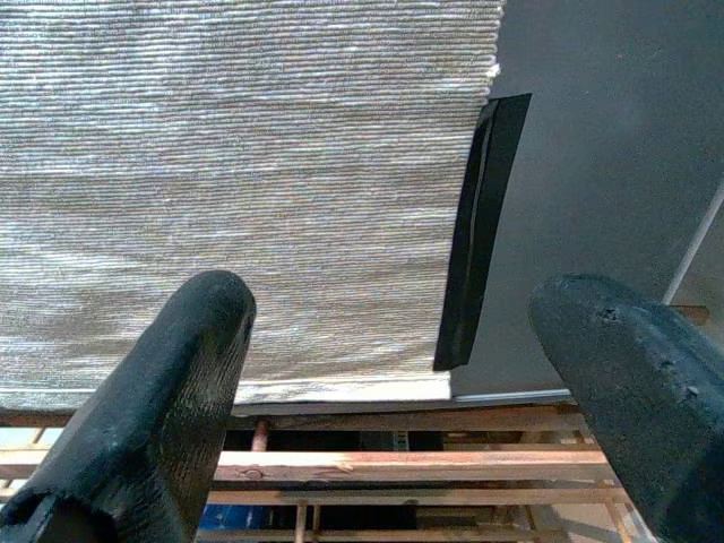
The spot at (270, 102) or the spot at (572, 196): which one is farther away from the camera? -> The spot at (572, 196).
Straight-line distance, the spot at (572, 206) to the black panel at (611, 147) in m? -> 0.025 m.
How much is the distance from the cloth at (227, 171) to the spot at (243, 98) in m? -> 0.026 m.
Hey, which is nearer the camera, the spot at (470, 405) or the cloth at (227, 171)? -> The cloth at (227, 171).
